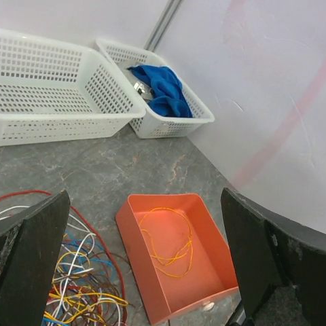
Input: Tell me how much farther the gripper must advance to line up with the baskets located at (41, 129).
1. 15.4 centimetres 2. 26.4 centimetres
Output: 2. 26.4 centimetres
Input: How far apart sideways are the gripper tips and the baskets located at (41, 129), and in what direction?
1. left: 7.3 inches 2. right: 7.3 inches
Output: 1. left: 7.3 inches
